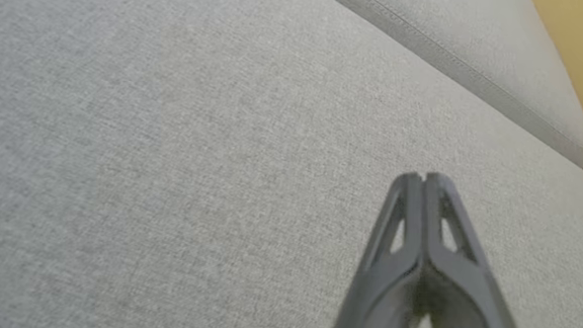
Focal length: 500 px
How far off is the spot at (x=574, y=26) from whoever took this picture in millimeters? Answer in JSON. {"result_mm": 975}
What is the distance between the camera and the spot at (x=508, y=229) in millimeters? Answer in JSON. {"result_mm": 312}
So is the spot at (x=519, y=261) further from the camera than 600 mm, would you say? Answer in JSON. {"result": false}
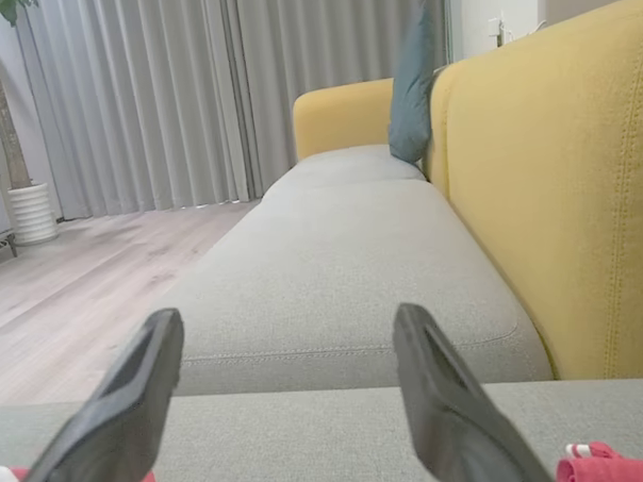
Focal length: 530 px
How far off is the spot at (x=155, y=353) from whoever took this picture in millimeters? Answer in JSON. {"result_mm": 91}
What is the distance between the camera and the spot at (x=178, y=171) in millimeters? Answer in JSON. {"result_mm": 3870}
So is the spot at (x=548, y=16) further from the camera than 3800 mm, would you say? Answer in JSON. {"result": false}
